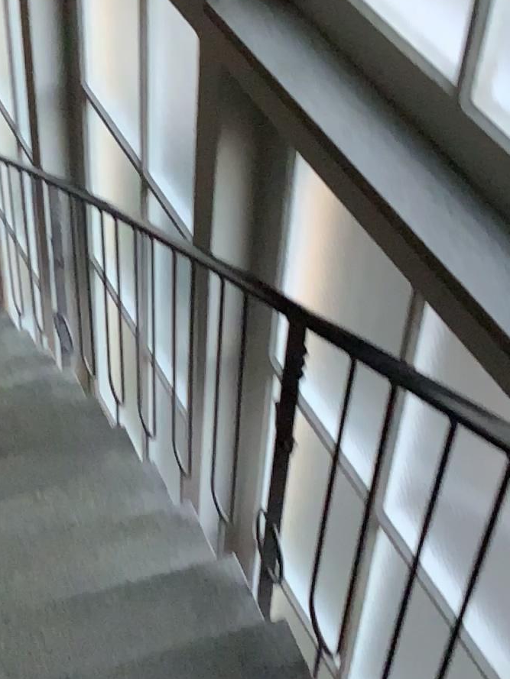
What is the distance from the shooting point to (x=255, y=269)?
3386 mm

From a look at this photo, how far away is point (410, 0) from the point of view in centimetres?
257

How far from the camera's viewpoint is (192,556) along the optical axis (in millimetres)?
3196

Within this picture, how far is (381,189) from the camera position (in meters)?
2.48

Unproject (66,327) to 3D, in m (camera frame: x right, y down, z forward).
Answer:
(-0.74, -0.05, 4.76)

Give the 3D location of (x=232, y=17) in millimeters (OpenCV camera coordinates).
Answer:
(-55, -780, 2937)

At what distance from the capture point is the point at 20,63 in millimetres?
4791

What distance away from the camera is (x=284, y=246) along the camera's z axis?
328cm

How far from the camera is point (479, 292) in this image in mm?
2250

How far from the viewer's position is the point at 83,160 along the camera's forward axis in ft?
15.1

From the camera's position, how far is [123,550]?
10.7 ft
